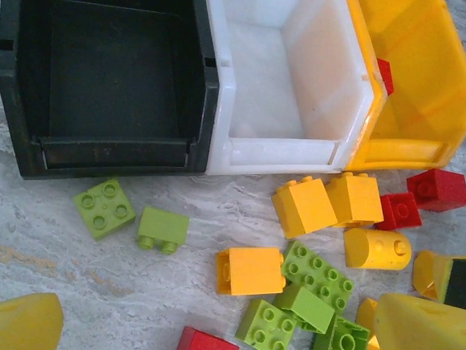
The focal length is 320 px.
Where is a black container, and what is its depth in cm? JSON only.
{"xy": [108, 82], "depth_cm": 25.7}
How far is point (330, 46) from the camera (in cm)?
26.2
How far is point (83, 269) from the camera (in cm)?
21.6
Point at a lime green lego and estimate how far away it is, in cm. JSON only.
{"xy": [105, 208], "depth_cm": 21.3}
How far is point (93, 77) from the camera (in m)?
0.254
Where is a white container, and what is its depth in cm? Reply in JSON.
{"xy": [295, 100], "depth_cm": 30.9}
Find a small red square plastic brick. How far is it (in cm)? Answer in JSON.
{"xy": [438, 190], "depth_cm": 29.0}
